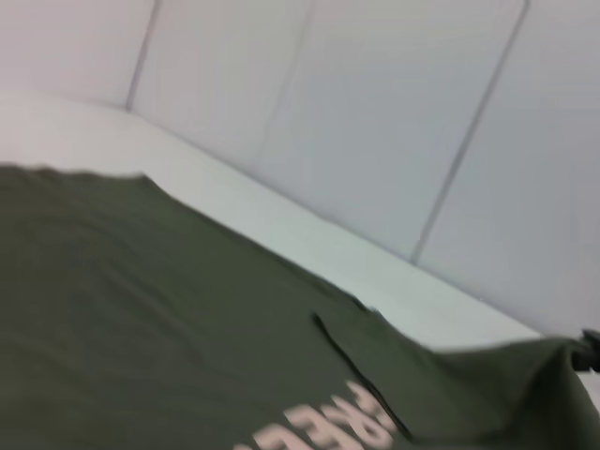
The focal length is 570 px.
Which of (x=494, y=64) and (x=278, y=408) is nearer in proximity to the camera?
(x=278, y=408)

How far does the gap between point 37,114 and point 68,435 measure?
80.6cm

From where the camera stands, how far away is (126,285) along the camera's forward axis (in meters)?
0.489

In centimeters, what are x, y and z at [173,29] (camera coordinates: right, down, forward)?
(-26.6, -44.3, 127.9)

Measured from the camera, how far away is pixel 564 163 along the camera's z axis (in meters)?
0.872

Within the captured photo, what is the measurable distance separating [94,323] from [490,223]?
2.288 ft

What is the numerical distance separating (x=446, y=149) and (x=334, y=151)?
21.5 cm

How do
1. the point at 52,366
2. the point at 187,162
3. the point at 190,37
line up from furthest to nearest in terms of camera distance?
the point at 190,37 > the point at 187,162 > the point at 52,366

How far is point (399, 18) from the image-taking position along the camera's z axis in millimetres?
1008

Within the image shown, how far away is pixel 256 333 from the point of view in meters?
0.496

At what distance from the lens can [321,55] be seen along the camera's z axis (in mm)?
1093

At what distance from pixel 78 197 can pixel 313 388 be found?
371 millimetres

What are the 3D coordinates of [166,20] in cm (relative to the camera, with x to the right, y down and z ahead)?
(-28.4, -46.7, 128.8)

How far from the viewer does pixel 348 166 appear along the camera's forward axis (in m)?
1.066

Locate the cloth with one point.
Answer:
(526, 370)

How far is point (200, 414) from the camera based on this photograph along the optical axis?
0.358 metres

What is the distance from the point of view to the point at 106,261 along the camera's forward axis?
519 millimetres

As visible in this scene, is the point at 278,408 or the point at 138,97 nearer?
the point at 278,408
